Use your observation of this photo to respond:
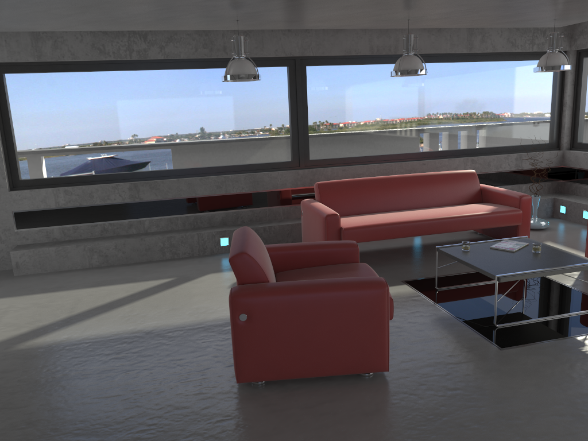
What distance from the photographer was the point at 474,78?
7.50m

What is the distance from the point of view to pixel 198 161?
22.2 feet

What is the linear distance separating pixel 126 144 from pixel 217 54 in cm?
163

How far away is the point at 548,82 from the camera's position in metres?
7.82

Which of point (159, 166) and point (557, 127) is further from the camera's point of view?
point (557, 127)

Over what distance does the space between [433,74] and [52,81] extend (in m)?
5.09

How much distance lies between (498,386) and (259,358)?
60.5 inches

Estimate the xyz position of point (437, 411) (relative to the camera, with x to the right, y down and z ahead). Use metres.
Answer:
(0.85, 1.13, 3.01)

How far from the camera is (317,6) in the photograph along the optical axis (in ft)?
14.4

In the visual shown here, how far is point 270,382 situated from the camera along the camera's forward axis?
3419mm

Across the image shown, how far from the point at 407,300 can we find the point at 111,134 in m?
4.19

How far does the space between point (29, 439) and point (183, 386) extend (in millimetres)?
932

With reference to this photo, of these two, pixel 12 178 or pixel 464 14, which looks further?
pixel 12 178

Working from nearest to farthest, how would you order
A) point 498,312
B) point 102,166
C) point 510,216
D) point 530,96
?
point 498,312
point 510,216
point 102,166
point 530,96

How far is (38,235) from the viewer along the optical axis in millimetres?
6306

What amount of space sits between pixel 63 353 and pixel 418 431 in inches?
108

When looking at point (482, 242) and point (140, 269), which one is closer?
point (482, 242)

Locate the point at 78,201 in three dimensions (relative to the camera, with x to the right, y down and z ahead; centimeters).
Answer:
(-268, -24, 635)

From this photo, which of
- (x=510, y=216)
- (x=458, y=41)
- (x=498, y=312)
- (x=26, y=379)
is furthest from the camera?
(x=458, y=41)

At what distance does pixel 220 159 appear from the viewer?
6822 millimetres

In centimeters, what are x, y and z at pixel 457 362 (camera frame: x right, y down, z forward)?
(115, 99, 357)

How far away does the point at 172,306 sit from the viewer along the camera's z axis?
4836 millimetres

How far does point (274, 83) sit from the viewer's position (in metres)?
6.80
